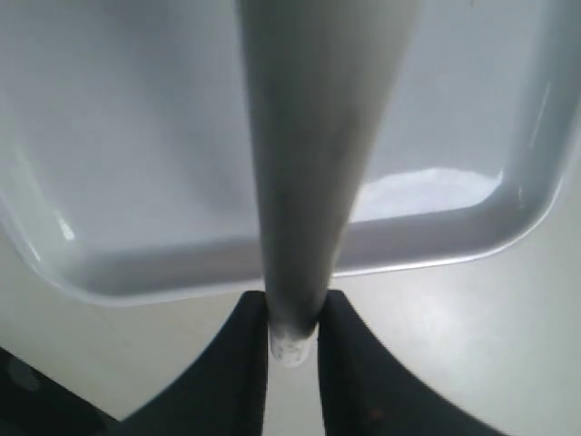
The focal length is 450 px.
Input: Where along the depth axis is the spot at pixel column 513, row 312, counting from the camera?
Output: 223 mm.
Input: Where along the depth axis is the spot at pixel column 455, row 35, counting from the camera?
Output: 133 mm.
Input: Where along the depth axis is the spot at pixel column 72, row 154, counting from the camera?
Output: 145 mm.
Input: Where along the depth axis is the spot at pixel column 505, row 229, counting from the camera?
Output: 176 mm.
Input: Where along the depth axis is the spot at pixel column 509, row 273, counting from the camera?
Output: 204 mm.
Input: Where along the depth axis is the spot at pixel column 257, row 240, counting from the camera?
Output: 173 mm.
